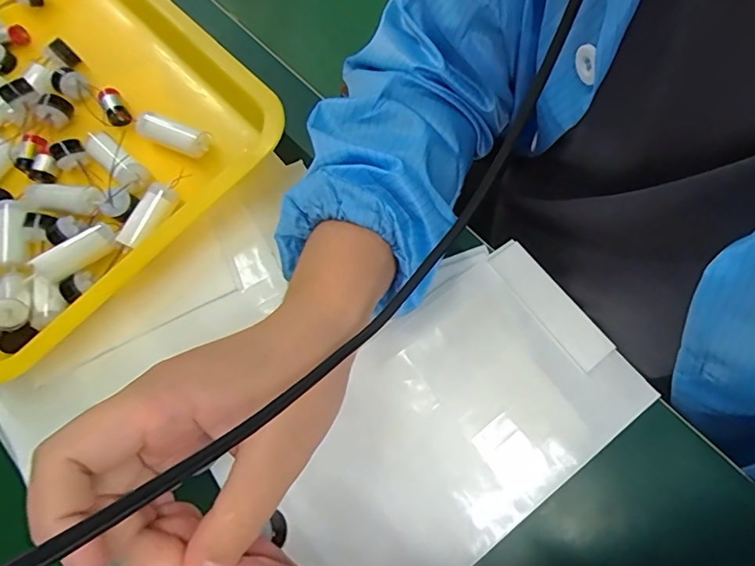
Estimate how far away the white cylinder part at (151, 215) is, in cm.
34.0
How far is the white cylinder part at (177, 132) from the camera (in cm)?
35.9
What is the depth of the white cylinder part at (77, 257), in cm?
33.0
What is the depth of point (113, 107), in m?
0.370
